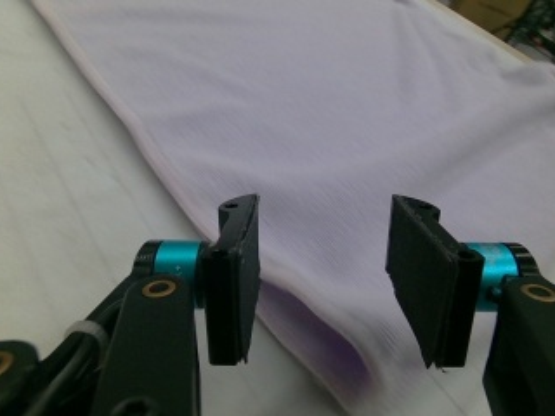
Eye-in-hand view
### How far away does the point at (437,110) sit from the point where this was shot?
[a] 55.0 cm
[b] 28.0 cm
[c] 108.2 cm
[b] 28.0 cm

### which of the point at (321,137) and the point at (515,335) does the camera see from farther away
[a] the point at (321,137)
[b] the point at (515,335)
[a] the point at (321,137)

### please estimate depth for the point at (59,32)
[a] 46.8 cm
[b] 32.2 cm
[c] 15.2 cm
[d] 22.1 cm
[d] 22.1 cm

### Where along the depth axis is the point at (436,139), counting from the camera?
[a] 11.6 cm
[b] 25.0 cm
[b] 25.0 cm

### what is distance of the point at (176,262) to the camera
[a] 7.7 cm
[b] 12.8 cm
[c] 2.8 cm
[d] 4.7 cm
[a] 7.7 cm

### What's the z-distance of the point at (182,243) from the camera?
[a] 5.4 cm
[b] 19.3 cm
[c] 12.6 cm
[d] 8.2 cm
[d] 8.2 cm

### Any idea how far the point at (59,32) is from the point at (182,243)?
[a] 39.8 cm
[b] 10.8 cm
[c] 76.4 cm
[d] 20.7 cm
[d] 20.7 cm

